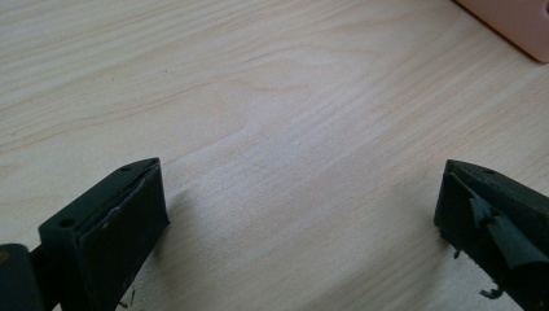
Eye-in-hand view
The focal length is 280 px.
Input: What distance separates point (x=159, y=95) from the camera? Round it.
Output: 0.13 meters
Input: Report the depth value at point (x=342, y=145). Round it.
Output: 0.12 meters
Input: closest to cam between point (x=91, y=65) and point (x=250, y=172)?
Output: point (x=250, y=172)
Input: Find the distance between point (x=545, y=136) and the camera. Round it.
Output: 0.12 meters
